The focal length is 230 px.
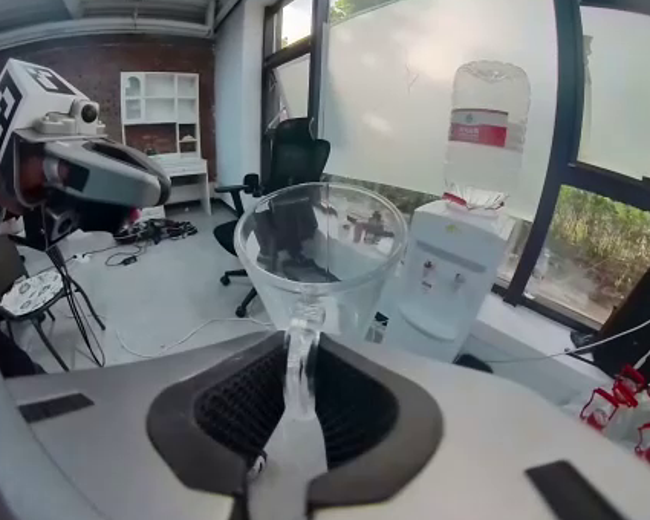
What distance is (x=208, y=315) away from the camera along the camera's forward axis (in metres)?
1.35

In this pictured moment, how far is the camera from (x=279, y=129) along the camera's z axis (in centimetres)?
141.2

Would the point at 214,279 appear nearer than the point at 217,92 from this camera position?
Yes

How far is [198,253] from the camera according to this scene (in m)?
1.98

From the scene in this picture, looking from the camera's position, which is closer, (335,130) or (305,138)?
(305,138)

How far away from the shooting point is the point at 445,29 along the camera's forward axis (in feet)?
2.79

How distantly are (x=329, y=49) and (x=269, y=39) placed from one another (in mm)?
1124

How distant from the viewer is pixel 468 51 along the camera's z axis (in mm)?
834

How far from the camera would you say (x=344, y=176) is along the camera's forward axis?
181.1 centimetres

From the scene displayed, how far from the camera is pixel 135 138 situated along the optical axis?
2.18 meters

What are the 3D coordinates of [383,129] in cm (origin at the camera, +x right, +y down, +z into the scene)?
(41.9, -89.3, 141.4)

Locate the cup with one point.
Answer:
(318, 247)

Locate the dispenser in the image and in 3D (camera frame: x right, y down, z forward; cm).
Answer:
(448,273), at (42.3, 5.4, 75.3)

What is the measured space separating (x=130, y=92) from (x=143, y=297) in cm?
263.2

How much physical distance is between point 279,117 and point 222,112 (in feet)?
3.37

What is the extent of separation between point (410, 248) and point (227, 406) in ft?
2.72

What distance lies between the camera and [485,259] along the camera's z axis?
0.63 m

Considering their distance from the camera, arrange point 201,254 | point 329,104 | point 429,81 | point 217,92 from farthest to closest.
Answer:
point 217,92 > point 201,254 > point 329,104 > point 429,81

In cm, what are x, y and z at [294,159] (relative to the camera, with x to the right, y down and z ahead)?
(-20.5, -67.6, 144.9)
